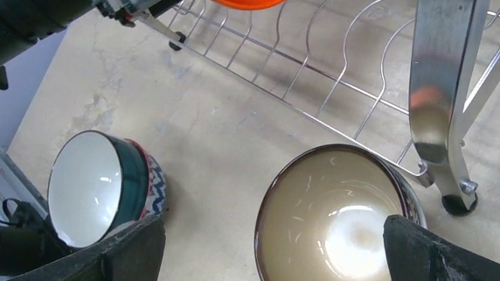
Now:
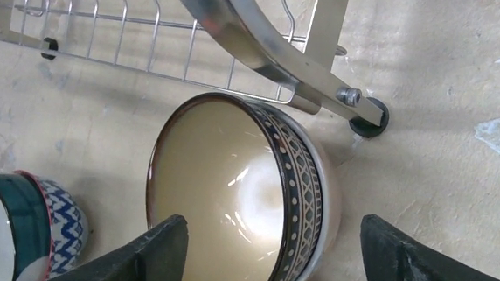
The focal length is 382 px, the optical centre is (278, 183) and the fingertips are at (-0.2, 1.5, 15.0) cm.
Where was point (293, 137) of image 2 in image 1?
[413, 204]
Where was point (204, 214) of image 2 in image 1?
[304, 233]
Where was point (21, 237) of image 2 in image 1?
[125, 199]
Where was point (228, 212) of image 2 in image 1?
[320, 239]
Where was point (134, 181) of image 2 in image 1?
[222, 180]
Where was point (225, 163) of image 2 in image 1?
[337, 197]
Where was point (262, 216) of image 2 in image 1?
[348, 253]
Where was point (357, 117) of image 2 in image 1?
[454, 198]
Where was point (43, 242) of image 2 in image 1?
[138, 208]
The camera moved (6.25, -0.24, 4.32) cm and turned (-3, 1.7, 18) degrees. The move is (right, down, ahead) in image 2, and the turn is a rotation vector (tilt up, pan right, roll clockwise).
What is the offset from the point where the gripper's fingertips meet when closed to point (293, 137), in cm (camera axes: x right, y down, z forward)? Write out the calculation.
In image 1: (413, 204)
Lens distortion: small
With the camera's turn undone = (413, 204) rotated by (3, -1.7, -18) degrees = (398, 144)
Disparity in x = 398 - 293 = 105 px
Pixels from centre = 398 - 278 = 120 px
Depth = (focal length * move right - pixels from centre * move ahead) / disparity = (382 * 6.25 - 120 * 4.32) / 105 = (2387.5 - 518.4) / 105 = 1869.1 / 105 = 17.8 cm
Right of the camera = (x - centre x) * depth / focal length = (293 - 278) * 17.8 / 382 = 0.7 cm
Down from the camera = (y - centre y) * depth / focal length = (137 - 183) * 17.8 / 382 = -2.1 cm
From the fingertips = (right, down, depth) - fingertips = (0.7, -2.1, 17.8) - (-0.2, 1.5, 15.0) = (0.9, -3.6, 2.8) cm
Would the fingertips close on that exact spot? no
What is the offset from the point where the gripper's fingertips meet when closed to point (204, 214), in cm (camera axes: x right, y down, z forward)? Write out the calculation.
In image 1: (304, 233)
Lens distortion: small
With the camera's turn undone = (304, 233) rotated by (3, -1.7, -18) degrees = (304, 204)
Disparity in x = 304 - 204 = 100 px
Pixels from centre = 304 - 278 = 26 px
Depth = (focal length * move right - pixels from centre * move ahead) / disparity = (382 * 6.25 - 26 * 4.32) / 100 = (2387.5 - 112.32) / 100 = 2275.18 / 100 = 22.8 cm
Right of the camera = (x - centre x) * depth / focal length = (204 - 278) * 22.8 / 382 = -4.4 cm
Down from the camera = (y - centre y) * depth / focal length = (214 - 183) * 22.8 / 382 = 1.9 cm
From the fingertips = (right, down, depth) - fingertips = (-4.4, 1.9, 22.8) - (-0.2, 1.5, 15.0) = (-4.2, 0.4, 7.8) cm
Would the fingertips close on that exact spot? no
